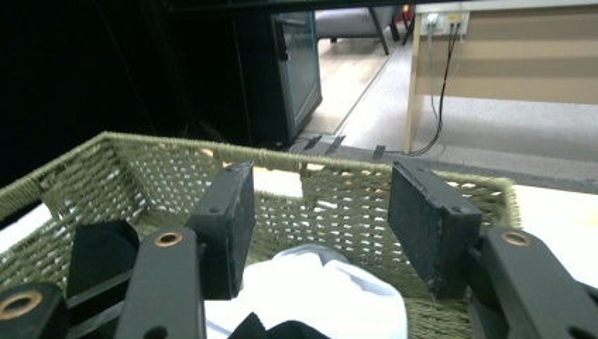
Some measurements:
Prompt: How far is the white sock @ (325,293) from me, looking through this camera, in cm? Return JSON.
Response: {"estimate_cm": 24.7}

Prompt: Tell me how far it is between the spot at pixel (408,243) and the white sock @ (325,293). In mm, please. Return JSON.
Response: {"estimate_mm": 174}

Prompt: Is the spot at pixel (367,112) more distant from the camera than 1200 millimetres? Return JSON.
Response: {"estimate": true}

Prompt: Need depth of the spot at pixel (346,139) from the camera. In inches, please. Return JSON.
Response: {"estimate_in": 70.0}

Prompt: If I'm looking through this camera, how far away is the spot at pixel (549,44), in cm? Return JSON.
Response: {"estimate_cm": 110.5}

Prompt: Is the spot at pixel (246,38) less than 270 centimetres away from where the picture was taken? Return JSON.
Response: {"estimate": true}

